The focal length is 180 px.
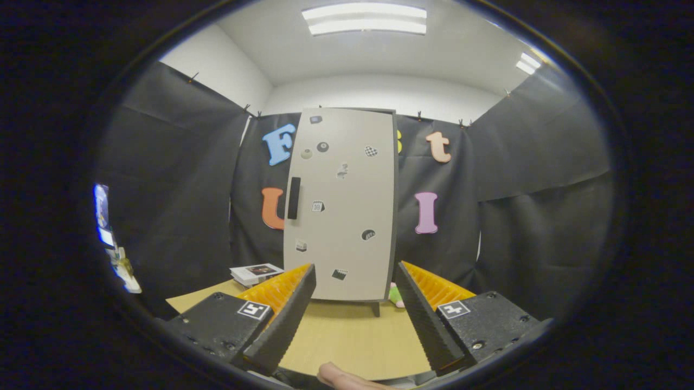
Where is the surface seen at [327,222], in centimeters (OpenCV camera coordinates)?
(-8.4, 8.0, 58.1)

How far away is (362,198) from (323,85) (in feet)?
7.074

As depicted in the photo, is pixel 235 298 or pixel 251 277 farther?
pixel 251 277

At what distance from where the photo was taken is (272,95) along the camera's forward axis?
6.240 ft

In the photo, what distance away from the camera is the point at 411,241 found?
1.095m

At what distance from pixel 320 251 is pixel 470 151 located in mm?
1383

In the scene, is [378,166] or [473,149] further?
[473,149]

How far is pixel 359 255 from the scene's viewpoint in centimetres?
56.4

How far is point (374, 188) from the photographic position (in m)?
0.597

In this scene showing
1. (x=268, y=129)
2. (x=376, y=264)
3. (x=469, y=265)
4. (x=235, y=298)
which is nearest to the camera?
(x=235, y=298)

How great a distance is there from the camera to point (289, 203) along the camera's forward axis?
58.0 centimetres

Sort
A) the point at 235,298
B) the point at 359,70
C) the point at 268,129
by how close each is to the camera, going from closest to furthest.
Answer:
the point at 235,298 → the point at 268,129 → the point at 359,70

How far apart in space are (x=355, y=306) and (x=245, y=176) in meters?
1.159

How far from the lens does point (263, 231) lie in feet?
3.322

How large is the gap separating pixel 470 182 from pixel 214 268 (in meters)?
1.954

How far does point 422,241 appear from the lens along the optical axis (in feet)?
3.593

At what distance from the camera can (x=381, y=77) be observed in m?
1.703

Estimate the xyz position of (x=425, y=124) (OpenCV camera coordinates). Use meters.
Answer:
(0.604, -0.734, 1.257)

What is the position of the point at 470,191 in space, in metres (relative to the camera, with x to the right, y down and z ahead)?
(0.882, -0.090, 1.114)

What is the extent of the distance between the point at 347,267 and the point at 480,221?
1085 mm

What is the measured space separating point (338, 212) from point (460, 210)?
971mm

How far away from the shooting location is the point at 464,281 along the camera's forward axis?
40.00 inches

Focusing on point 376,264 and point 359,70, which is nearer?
point 376,264
